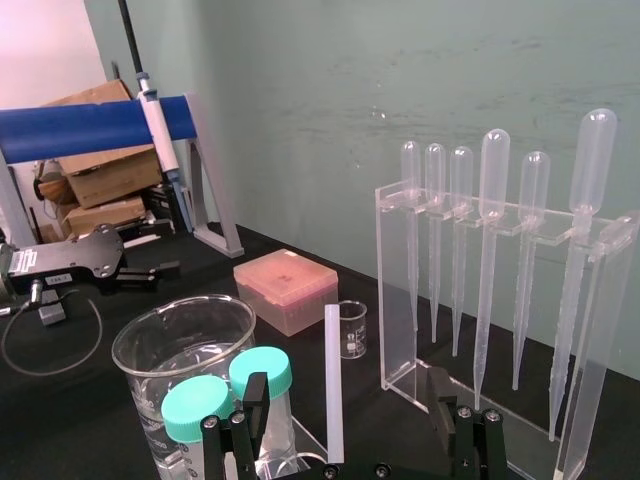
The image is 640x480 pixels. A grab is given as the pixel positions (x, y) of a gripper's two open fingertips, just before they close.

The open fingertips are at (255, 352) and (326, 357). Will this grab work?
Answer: No

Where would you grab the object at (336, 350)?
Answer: [[293, 384], [376, 388]]

